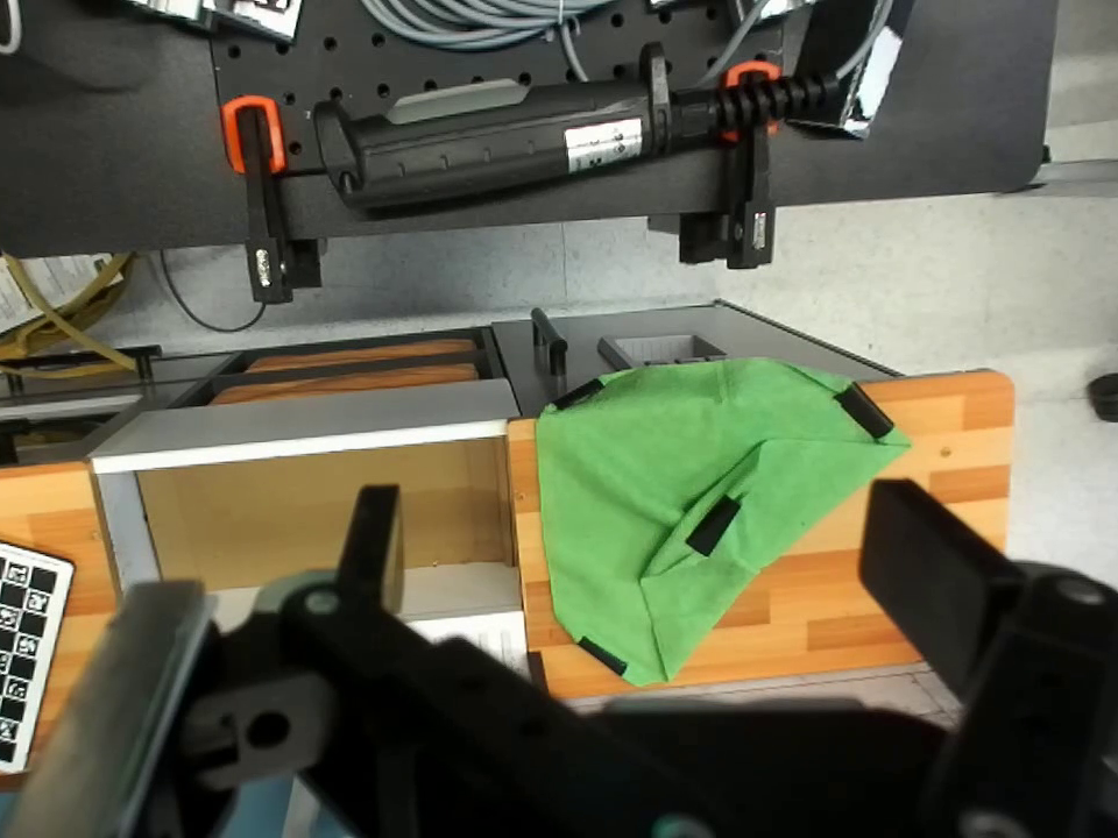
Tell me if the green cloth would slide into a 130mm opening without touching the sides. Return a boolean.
false
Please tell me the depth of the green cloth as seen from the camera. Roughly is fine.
Its depth is about 674mm.
